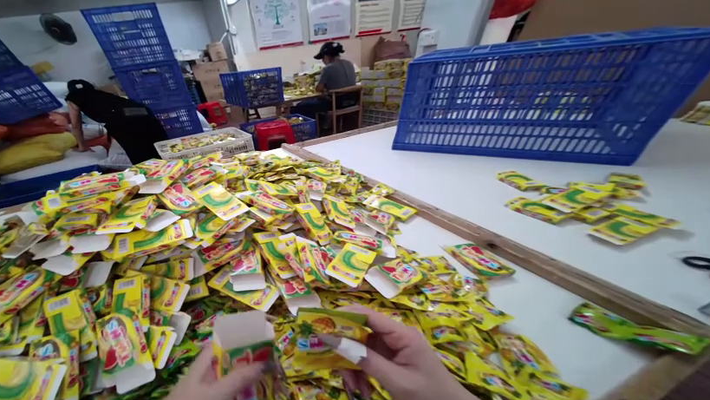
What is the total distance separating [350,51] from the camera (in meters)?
5.145

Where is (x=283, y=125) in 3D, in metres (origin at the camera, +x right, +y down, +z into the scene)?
(-0.589, -0.816, 2.167)

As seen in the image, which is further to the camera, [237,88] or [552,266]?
[237,88]

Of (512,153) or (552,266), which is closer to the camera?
(552,266)

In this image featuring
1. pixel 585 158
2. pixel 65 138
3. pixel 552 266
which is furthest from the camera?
pixel 65 138

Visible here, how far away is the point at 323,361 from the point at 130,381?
284 mm

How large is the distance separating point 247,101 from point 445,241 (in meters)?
2.705

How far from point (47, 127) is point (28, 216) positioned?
2.859 metres

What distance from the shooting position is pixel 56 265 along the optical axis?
293 millimetres

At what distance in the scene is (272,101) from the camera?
2.755 m

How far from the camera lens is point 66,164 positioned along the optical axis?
1545 mm

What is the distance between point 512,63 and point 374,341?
1.051m

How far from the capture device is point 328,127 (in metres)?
3.344

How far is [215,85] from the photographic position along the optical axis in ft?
13.480

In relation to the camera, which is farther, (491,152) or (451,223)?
(491,152)

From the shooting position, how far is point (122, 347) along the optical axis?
0.934ft

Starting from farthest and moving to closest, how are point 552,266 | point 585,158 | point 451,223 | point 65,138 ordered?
point 65,138, point 585,158, point 451,223, point 552,266

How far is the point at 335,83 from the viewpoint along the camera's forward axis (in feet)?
8.816

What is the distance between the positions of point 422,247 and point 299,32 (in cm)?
502.0

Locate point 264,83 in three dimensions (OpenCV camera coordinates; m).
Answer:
(-0.882, -1.537, 2.561)

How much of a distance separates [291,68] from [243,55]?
2.634 feet

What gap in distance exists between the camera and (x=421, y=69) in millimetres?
1024

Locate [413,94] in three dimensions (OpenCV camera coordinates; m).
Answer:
(0.187, -0.504, 1.100)
